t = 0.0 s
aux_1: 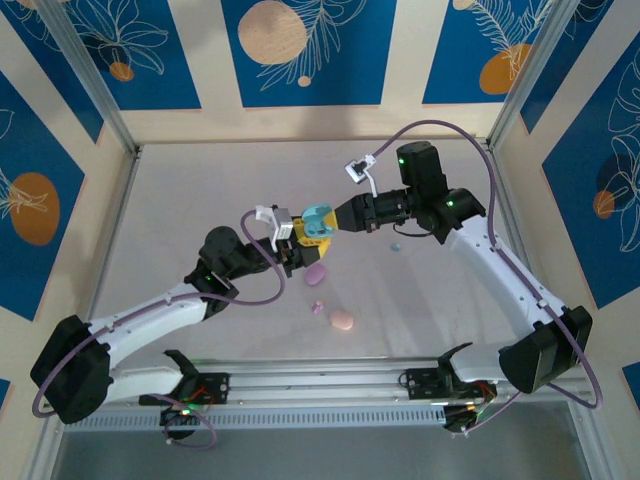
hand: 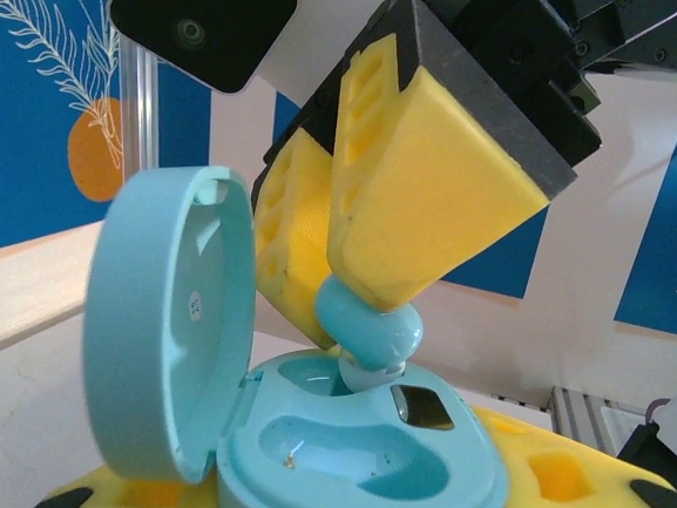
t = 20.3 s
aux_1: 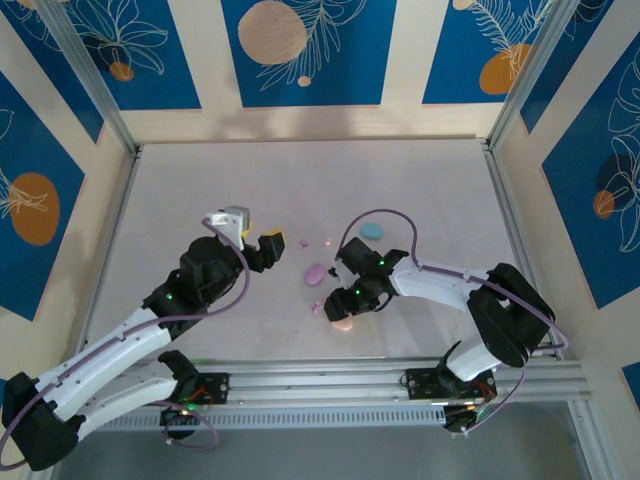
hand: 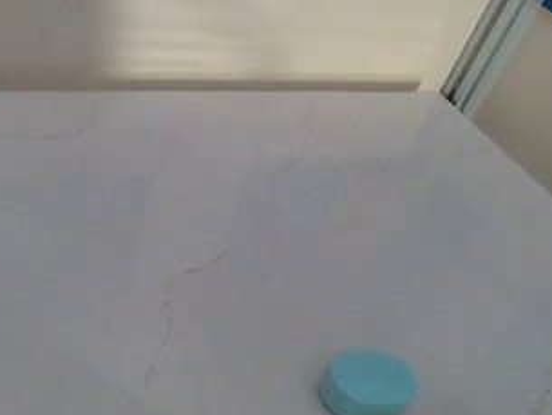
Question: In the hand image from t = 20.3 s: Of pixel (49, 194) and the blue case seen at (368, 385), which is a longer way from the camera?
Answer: Pixel (49, 194).

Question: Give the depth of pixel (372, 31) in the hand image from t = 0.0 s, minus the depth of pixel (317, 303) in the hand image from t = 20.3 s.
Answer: -39.7 cm.

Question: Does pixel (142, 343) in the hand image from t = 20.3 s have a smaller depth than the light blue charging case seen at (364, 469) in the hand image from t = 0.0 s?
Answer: No.

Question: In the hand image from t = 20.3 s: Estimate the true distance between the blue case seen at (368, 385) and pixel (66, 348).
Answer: 18.4 cm.

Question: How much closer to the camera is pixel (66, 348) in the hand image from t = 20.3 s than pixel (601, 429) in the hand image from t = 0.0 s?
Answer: 18.0 cm.

